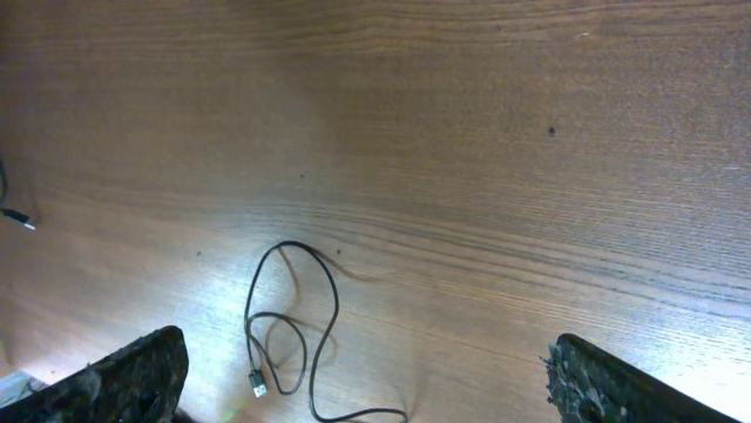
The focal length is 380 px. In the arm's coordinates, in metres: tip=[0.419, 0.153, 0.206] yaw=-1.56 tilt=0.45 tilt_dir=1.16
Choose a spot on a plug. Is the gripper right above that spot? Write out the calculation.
Plug: at (256, 375)
Going straight down, the gripper lands at: (489, 193)
Error right in the picture ≈ -0.240 m
Error up in the picture ≈ -0.235 m
Picture right, in the arm's axes = (cos(yaw), sin(yaw)) = (cos(-1.56), sin(-1.56)) = (0.011, -1.000)
Picture up, in the arm's axes = (-sin(yaw), cos(yaw)) = (1.000, 0.011)
Move = error right * picture right + error up * picture up = -0.240 * (0.011, -1.000) + (-0.235) * (1.000, 0.011) = (-0.238, 0.237) m
Target = tip + move = (0.419, 0.153) + (-0.238, 0.237) = (0.181, 0.390) m
Distance to move = sqrt((-0.238)^2 + 0.237^2) = 0.336 m
Lined up (within 0.02 m)? 0.336 >= 0.02, so no
